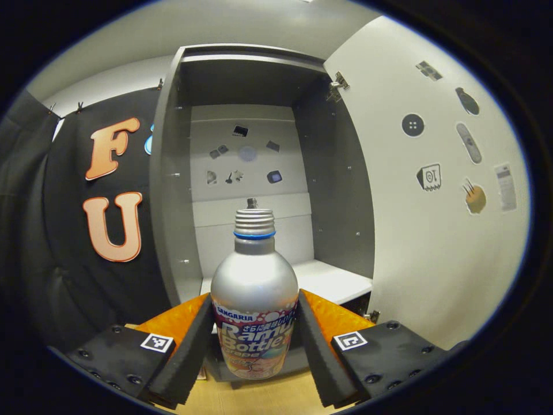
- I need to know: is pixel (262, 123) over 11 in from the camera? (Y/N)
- Y.
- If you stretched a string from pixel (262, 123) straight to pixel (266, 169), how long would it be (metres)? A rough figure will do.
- The distance from pixel (262, 123) to pixel (266, 169) is 0.20 m.
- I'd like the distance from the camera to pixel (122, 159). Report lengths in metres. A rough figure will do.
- The camera sees pixel (122, 159) at a depth of 0.56 m.
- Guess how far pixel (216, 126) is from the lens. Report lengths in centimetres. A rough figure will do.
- Measured from the camera, pixel (216, 126) is 52 cm away.
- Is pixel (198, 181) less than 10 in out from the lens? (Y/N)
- N.
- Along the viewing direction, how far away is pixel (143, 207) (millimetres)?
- From the viewpoint of this photo, pixel (143, 207) is 572 mm away.
